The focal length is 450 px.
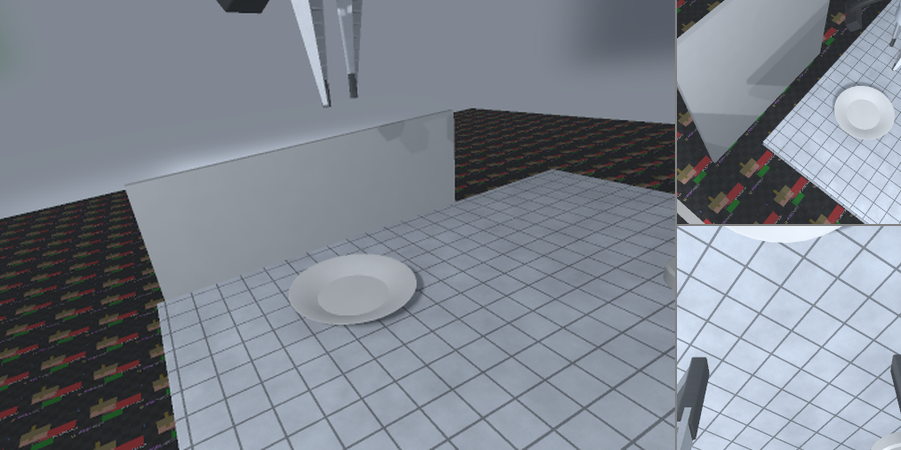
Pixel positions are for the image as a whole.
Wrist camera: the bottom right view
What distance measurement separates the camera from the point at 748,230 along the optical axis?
38.4 centimetres

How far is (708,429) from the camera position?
580mm

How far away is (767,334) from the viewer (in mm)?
480

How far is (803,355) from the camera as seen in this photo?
497mm

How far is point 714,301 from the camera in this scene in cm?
45.4

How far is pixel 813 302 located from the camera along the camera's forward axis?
0.452 metres

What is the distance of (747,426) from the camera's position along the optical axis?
22.64 inches

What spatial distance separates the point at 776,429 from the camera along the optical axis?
577 millimetres

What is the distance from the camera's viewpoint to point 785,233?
1.266 feet
